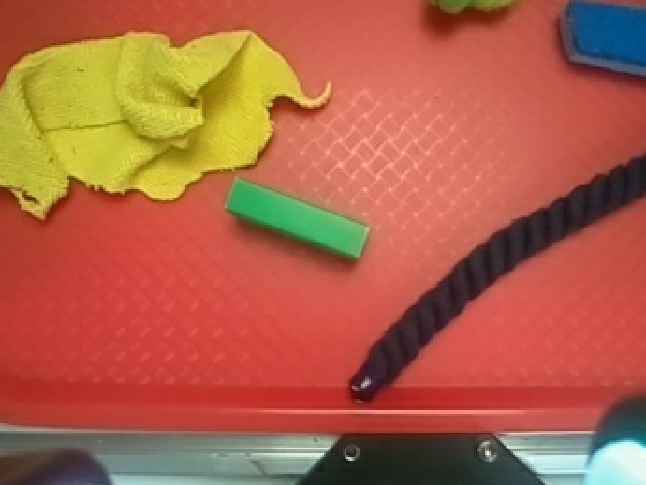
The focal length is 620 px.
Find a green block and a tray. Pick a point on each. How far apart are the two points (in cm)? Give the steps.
Green block: pixel (296, 221), depth ≈ 25.9 cm
Tray: pixel (137, 358), depth ≈ 28.0 cm
Offset across the image ≈ 9.7 cm
Depth offset = 28.0 - 25.9 = 2.1 cm
Straight-line distance = √(offset across the image² + depth offset²) = √(9.7² + 2.1²) = 9.9 cm
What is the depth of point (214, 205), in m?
0.284
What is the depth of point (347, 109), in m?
0.287
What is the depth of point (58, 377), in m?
0.279
